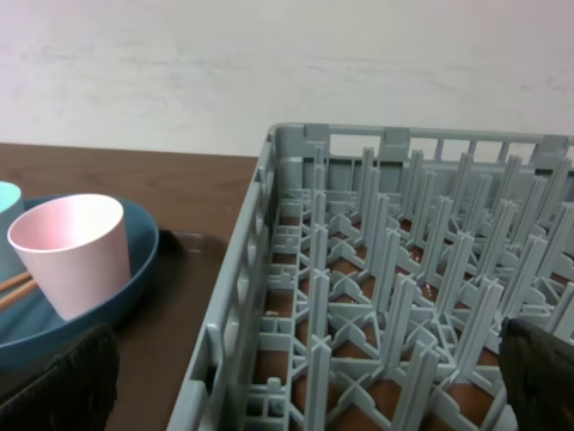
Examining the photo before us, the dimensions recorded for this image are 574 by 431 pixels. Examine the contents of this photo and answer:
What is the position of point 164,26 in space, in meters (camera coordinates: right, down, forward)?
(-0.167, -0.257, 0.531)

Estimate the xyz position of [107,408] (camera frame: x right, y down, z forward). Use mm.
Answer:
(-43, 46, 94)

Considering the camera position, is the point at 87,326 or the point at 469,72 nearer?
the point at 87,326

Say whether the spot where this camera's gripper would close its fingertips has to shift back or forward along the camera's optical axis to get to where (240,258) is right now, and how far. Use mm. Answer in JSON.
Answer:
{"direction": "forward", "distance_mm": 147}

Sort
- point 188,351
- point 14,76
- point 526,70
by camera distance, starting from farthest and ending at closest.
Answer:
1. point 14,76
2. point 526,70
3. point 188,351

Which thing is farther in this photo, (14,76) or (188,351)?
(14,76)

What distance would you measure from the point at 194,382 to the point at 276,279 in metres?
0.199

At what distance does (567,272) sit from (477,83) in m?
0.282

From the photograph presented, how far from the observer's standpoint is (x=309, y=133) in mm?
441

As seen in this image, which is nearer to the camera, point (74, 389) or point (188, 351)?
point (74, 389)

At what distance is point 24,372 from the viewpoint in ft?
0.238

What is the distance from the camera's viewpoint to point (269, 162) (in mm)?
387

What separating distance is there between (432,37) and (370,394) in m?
0.446

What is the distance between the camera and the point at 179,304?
0.341 meters

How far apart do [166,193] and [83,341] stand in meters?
0.444

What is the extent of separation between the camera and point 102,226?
314 mm

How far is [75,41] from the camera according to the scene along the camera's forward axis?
55.4 centimetres

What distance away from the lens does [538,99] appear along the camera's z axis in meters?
0.520

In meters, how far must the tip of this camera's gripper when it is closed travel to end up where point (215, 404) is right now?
0.114

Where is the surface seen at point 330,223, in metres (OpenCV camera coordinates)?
(0.047, 0.008, 0.416)

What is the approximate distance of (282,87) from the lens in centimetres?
55.4

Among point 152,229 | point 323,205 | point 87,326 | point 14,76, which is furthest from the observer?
point 14,76

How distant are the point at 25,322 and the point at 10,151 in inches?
16.81

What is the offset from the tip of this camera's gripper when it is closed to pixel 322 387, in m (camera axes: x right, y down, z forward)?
(0.017, 0.061, 0.120)

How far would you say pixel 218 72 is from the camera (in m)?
0.553

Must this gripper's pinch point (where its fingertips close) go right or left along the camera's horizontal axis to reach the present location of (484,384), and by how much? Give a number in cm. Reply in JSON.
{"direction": "right", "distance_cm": 13.6}

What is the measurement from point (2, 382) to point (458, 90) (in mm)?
577
